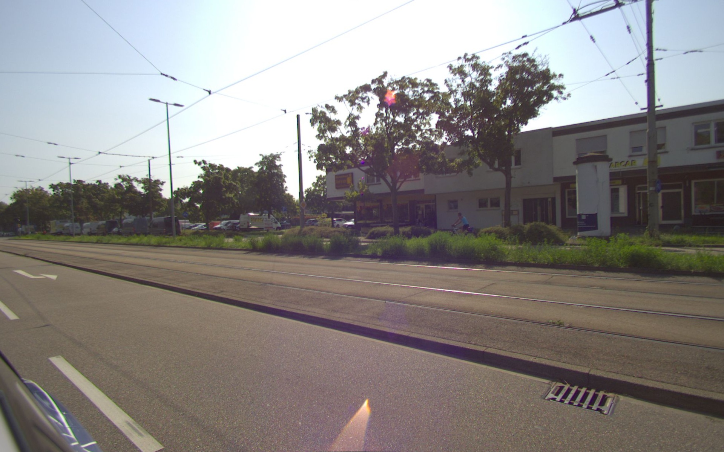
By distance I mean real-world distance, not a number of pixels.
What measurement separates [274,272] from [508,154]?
1468 centimetres

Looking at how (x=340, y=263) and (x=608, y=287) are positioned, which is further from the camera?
(x=340, y=263)

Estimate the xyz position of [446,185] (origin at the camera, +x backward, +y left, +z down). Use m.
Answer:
(-30.77, -7.34, -3.12)

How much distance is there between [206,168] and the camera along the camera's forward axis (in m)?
46.7

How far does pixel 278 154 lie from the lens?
46.2 meters

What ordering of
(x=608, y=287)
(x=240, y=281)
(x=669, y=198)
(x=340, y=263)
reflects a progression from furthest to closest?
(x=669, y=198) → (x=340, y=263) → (x=240, y=281) → (x=608, y=287)

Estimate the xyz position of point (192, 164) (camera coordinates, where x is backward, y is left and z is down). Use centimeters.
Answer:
(-4568, 1989, -719)

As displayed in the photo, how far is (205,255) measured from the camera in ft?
62.0

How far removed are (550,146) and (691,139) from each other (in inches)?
283

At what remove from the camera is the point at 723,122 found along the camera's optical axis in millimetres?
21394

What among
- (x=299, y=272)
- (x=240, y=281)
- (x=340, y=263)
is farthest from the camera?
(x=340, y=263)

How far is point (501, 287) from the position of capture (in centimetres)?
744

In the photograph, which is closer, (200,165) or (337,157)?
(337,157)

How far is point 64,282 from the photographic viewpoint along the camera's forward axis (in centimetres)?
1107

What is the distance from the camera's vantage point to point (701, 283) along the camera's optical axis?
727 centimetres

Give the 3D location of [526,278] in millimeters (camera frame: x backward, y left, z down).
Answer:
(-8667, -3927, 1199)

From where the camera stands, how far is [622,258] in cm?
916

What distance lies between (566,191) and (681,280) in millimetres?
21189

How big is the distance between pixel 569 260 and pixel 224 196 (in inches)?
1620

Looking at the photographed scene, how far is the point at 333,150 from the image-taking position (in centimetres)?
2386

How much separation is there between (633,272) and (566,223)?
20.4 metres

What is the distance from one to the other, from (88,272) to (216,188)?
3087 cm

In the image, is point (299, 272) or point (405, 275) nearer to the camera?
point (405, 275)
